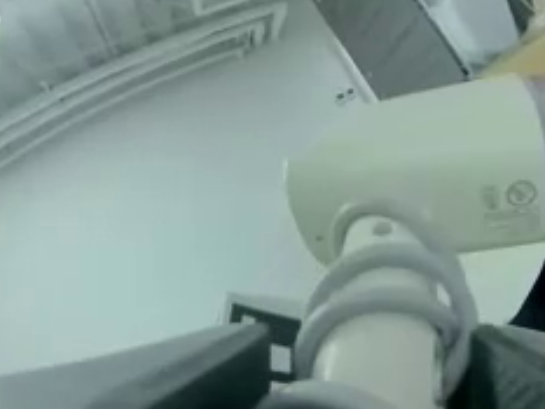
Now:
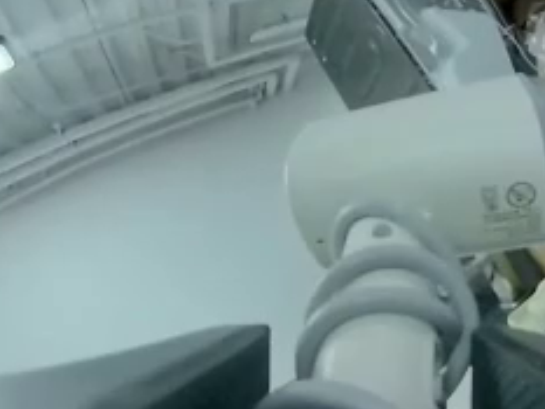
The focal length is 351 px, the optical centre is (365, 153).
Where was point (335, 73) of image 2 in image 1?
[330, 12]
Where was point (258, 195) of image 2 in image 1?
[251, 143]
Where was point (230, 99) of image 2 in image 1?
[217, 48]
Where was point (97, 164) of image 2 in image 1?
[86, 121]
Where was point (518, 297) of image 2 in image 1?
hidden
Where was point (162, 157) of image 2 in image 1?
[152, 110]
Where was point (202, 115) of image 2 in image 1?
[190, 65]
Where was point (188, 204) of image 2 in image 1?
[181, 155]
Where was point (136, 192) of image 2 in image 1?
[129, 146]
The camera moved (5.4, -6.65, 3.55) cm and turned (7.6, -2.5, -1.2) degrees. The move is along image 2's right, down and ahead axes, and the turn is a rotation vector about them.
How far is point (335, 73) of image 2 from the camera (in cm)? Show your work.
In image 1: (330, 12)
Lens distortion: too large to triangulate
Depth ≈ 145.6 cm
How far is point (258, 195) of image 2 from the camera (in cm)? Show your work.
In image 1: (251, 143)
Lens distortion: small
With the camera's turn undone = (251, 143) rotated by (-7.6, 2.5, 1.2) degrees = (267, 187)
Shift in x = 267 − 258 = 9 px, too small to triangulate
Depth ≈ 265.7 cm
